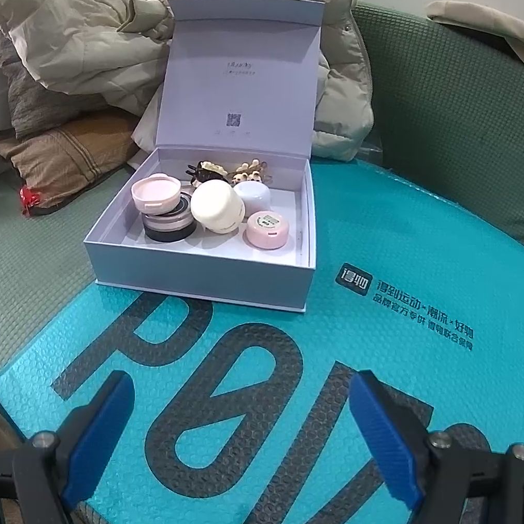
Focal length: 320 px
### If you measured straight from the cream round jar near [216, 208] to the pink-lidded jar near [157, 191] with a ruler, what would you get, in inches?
2.9

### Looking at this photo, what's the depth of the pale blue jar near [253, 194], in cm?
36.8

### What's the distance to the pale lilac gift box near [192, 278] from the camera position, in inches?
11.4

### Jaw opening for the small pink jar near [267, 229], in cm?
4.8

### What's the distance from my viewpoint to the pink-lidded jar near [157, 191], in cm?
33.8

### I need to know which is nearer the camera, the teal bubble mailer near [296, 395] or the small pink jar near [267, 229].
teal bubble mailer

